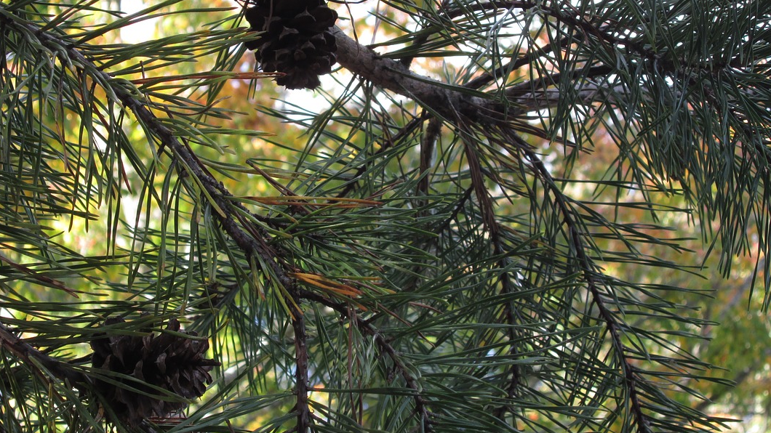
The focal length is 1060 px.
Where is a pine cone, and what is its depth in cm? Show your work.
Position in the image: (153, 369)
Edges: (92, 366), (219, 363)
Span in pixels = √((219 − 92)² + (366 − 363)²) = 127 px
Actual span ≈ 5.2 cm
Distance from the camera = focal length × actual span ÷ span in pixels = 1060 × 5.2 ÷ 127 = 43.4 cm
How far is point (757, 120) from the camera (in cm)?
51.6
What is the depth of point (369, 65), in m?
0.56
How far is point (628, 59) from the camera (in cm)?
52.2
